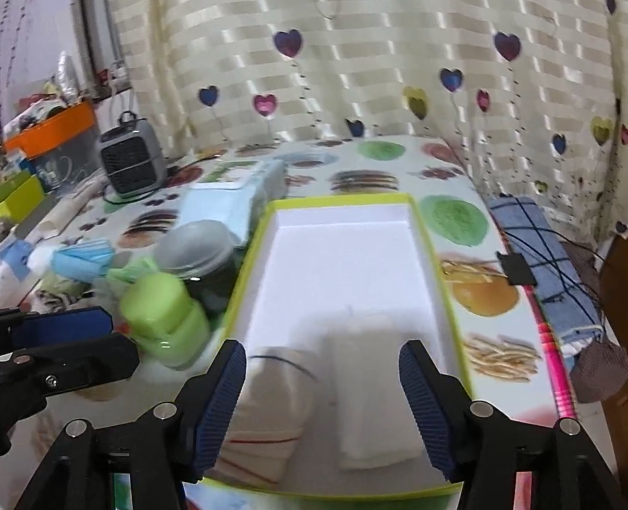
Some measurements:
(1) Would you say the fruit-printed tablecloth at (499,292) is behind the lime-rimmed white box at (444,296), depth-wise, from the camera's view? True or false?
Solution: True
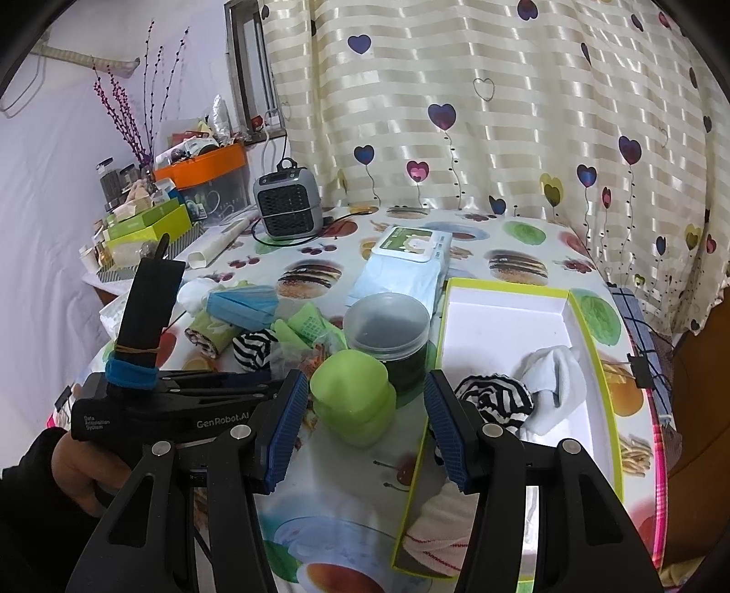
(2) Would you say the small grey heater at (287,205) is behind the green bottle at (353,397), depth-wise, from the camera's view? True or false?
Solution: True
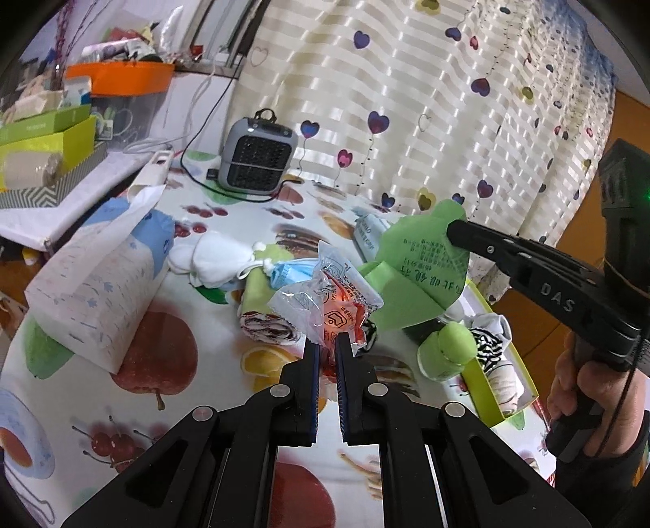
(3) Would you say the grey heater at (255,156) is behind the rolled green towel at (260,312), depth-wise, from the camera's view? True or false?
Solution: True
